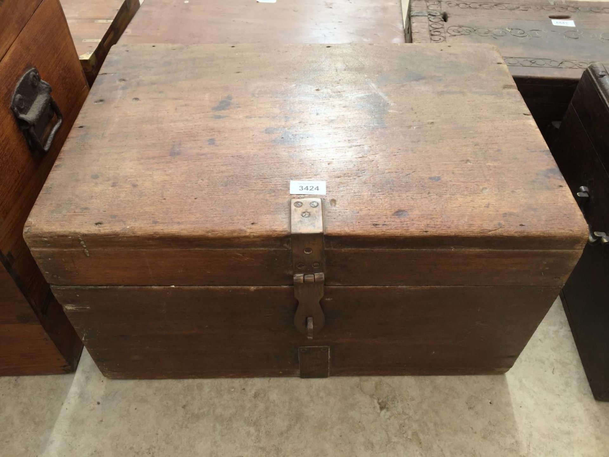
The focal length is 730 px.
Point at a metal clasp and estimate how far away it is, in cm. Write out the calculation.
Position in the image: (308, 264)
Endpoints: (305, 198), (311, 338)
Size in pixels = √((311 − 305)² + (338 − 198)²) = 140 px
Actual size ≈ 15.7 cm
Depth = focal length × actual size / size in pixels = 730 × 15.7 / 140 = 81.9 cm
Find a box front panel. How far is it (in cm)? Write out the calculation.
Position in the image: (277, 341)
Endpoints: (80, 330), (533, 330)
Size in pixels = 533 − 80 = 453 px
Actual size ≈ 57.4 cm
Depth = focal length × actual size / size in pixels = 730 × 57.4 / 453 = 92.5 cm
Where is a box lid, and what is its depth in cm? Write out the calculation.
Position in the image: (301, 125)
Endpoints: (54, 168), (544, 147)
Size in pixels = √((544 − 54)² + (168 − 147)²) = 490 px
Actual size ≈ 58.8 cm
Depth = focal length × actual size / size in pixels = 730 × 58.8 / 490 = 87.6 cm
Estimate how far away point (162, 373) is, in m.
1.015
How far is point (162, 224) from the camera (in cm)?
80.2
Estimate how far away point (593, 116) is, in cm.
99.7
